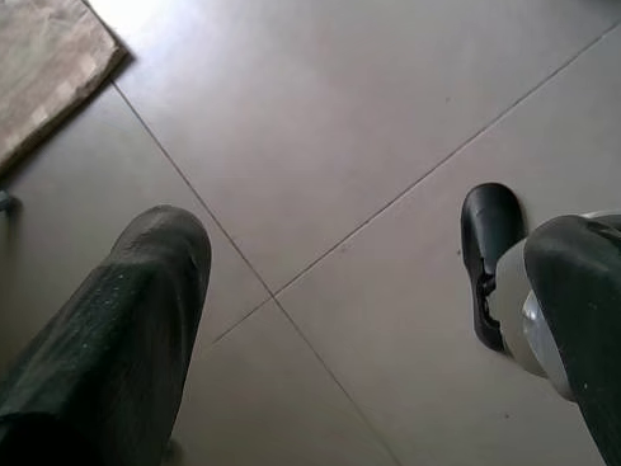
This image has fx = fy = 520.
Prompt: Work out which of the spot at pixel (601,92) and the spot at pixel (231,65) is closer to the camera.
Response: spot at pixel (601,92)

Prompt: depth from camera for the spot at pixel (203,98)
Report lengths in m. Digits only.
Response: 0.686

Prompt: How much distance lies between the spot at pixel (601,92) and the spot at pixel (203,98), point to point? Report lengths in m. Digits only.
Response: 0.493

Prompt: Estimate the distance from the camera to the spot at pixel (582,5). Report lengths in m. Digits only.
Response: 0.582

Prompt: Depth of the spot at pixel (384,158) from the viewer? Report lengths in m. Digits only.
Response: 0.645

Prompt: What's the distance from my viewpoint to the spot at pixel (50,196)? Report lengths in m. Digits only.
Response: 0.749

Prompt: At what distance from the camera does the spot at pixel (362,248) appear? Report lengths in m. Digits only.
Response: 0.659

